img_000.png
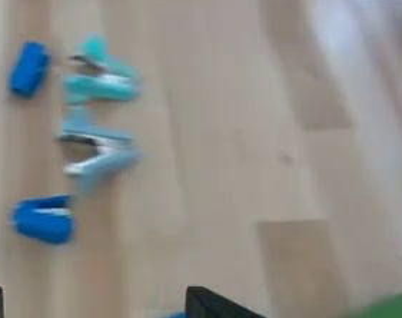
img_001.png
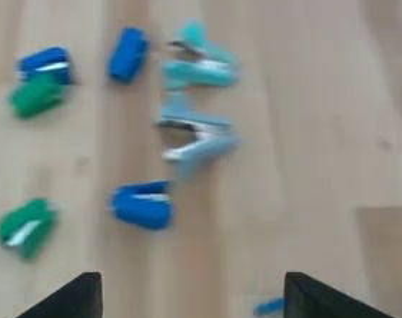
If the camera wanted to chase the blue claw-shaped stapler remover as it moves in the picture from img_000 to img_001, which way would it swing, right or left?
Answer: right
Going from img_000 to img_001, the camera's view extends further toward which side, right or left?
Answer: left
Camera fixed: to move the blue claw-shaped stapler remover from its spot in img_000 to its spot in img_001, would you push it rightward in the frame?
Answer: yes
